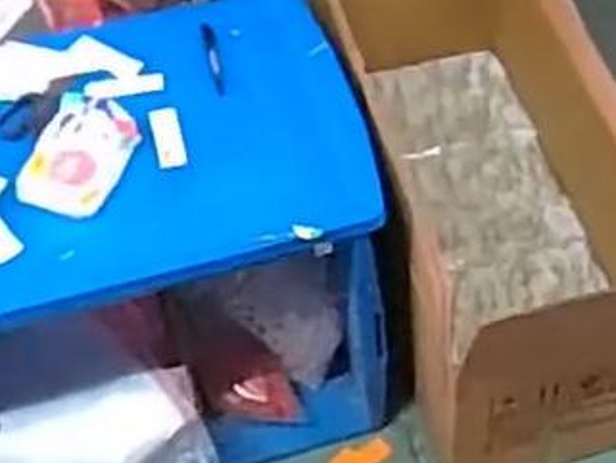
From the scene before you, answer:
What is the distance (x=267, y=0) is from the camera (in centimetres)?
160.9

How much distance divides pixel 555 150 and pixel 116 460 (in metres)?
0.856

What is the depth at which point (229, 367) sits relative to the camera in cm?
161.8

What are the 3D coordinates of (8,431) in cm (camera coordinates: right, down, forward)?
(-34.6, 23.2, 141.0)

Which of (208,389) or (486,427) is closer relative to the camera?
(486,427)

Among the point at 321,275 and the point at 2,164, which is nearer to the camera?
the point at 2,164

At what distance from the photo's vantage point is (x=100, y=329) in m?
1.504

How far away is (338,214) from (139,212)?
8.93 inches

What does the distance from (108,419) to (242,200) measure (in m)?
0.299

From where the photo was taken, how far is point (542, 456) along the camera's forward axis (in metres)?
1.536

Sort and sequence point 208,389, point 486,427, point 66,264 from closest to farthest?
point 66,264 < point 486,427 < point 208,389

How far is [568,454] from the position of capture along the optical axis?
60.30 inches

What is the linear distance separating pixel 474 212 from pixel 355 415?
0.382 m

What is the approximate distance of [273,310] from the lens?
1.581m

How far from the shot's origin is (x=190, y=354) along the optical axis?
1.625 metres

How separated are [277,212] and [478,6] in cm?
80.4

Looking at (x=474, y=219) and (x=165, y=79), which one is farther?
(x=474, y=219)

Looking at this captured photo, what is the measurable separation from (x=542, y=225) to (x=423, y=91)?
0.340 m

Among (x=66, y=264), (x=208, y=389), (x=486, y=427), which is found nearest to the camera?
(x=66, y=264)

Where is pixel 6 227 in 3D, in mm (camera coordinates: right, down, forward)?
(-331, -5, 1333)

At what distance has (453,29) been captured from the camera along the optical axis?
1.985 meters

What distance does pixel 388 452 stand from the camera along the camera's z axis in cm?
158.9

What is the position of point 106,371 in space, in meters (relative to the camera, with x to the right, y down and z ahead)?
(-0.252, 0.176, 1.511)
